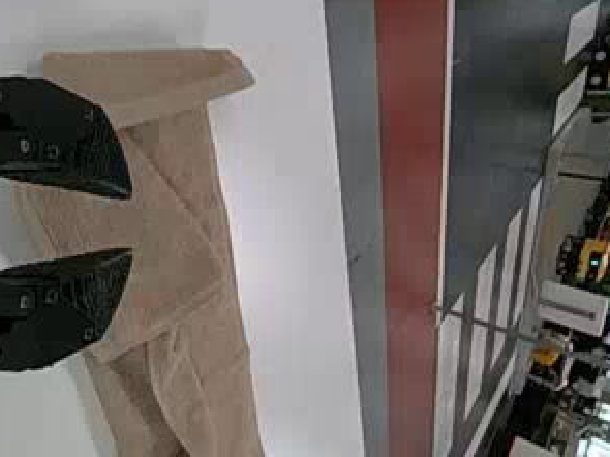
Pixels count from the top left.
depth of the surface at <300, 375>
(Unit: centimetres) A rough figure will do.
Estimated at 62 centimetres.
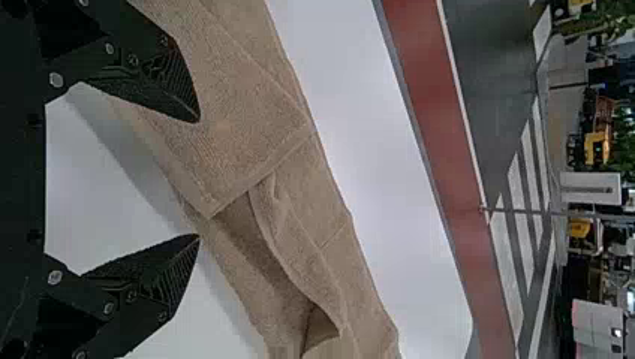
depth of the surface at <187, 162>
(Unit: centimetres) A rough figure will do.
Estimated at 23 centimetres.
